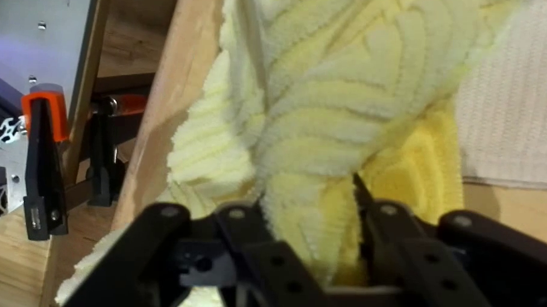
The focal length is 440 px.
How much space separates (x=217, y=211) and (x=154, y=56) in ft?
3.299

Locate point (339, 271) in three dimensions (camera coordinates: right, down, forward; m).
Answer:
(0.018, 0.032, 0.124)

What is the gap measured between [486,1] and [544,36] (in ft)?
0.433

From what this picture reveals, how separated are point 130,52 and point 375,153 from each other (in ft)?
3.348

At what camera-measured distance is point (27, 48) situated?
306 millimetres

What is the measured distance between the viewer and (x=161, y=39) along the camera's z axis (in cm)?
104.6

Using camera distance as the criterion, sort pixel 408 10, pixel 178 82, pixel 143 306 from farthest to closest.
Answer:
pixel 178 82, pixel 408 10, pixel 143 306

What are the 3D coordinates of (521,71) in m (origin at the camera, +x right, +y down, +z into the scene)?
(0.135, -0.045, 0.256)

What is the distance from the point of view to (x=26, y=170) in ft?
0.962

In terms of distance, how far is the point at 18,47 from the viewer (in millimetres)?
306

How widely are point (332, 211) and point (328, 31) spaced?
0.057 meters

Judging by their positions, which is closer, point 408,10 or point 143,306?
point 143,306

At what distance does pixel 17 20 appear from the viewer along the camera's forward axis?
303mm

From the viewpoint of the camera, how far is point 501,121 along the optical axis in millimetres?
264

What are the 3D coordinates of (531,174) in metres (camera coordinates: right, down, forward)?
(0.146, 0.012, 0.267)

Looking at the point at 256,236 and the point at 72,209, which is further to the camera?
the point at 72,209

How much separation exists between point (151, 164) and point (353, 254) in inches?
7.61

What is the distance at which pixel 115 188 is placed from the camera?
15.61 inches

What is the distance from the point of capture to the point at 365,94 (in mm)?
135

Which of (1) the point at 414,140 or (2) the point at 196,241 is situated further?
(1) the point at 414,140

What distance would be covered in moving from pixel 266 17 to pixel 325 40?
2.0 cm

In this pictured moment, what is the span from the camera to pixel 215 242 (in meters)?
0.118

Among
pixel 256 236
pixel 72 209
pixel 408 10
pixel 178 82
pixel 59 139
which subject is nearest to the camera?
pixel 256 236
